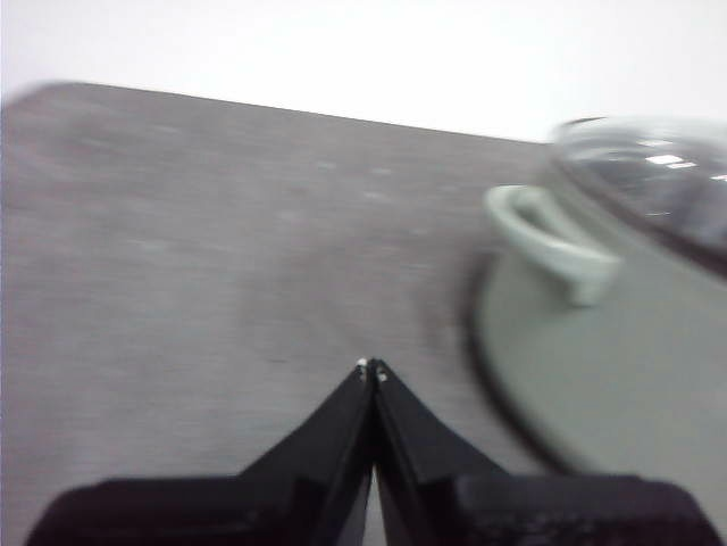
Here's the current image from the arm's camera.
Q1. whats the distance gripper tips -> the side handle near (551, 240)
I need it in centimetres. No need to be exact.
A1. 12 cm.

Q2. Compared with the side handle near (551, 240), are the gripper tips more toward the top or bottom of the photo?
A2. Bottom.

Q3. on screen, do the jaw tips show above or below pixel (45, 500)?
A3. Above.

